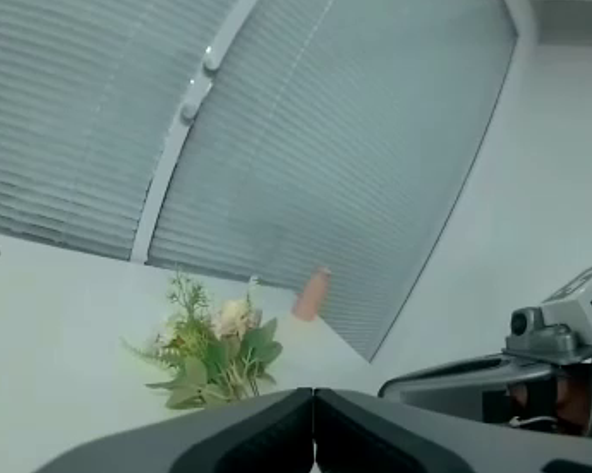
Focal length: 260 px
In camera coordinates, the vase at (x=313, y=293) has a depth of 57.3 cm.
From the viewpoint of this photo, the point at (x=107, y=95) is 40.8 cm away.
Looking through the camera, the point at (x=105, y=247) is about 49.3 cm away.
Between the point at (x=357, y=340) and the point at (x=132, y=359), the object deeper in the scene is the point at (x=357, y=340).
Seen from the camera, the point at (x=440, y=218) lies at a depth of 101.7 cm.
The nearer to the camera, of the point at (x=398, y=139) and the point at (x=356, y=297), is the point at (x=398, y=139).
